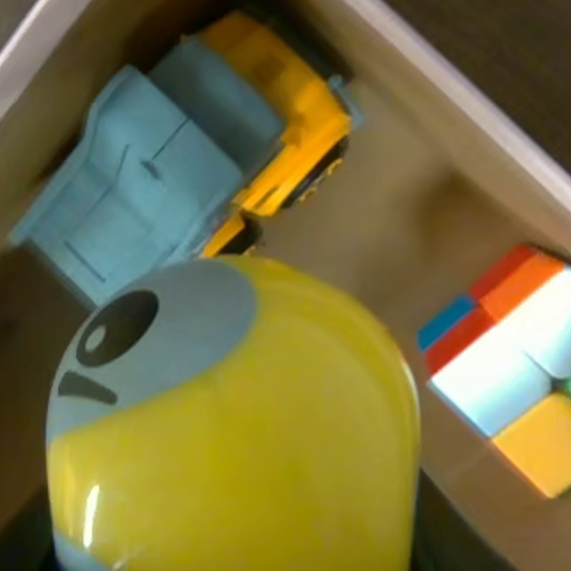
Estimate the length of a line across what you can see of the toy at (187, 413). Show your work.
Actual size ≈ 4.3 cm
Edges: (48, 413), (415, 413)
Size in pixels = 415 - 48 = 367 px
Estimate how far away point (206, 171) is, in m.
0.15
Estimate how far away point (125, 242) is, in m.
0.17
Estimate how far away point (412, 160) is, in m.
0.21
